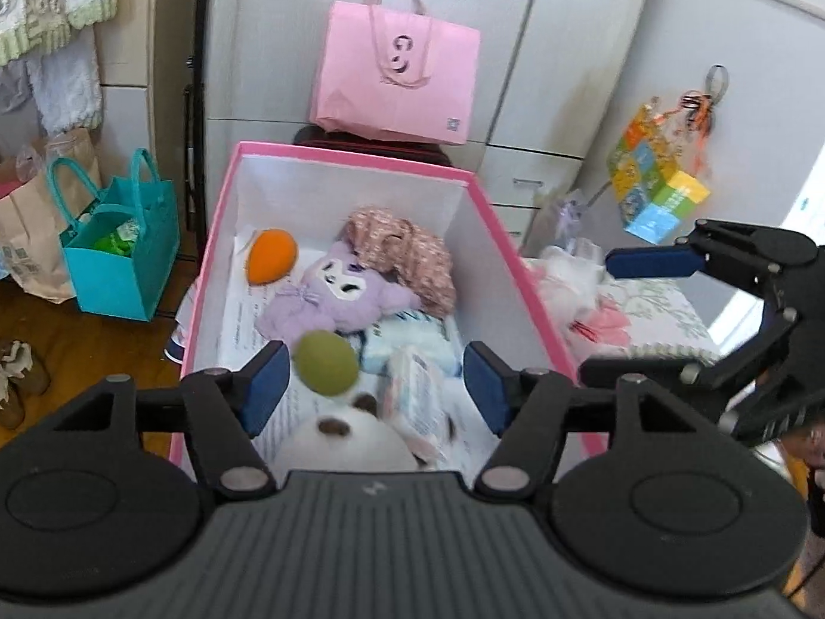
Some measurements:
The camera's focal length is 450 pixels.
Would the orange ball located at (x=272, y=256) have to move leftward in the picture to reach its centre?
no

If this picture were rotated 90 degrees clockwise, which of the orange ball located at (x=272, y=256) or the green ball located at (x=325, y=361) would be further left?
the green ball

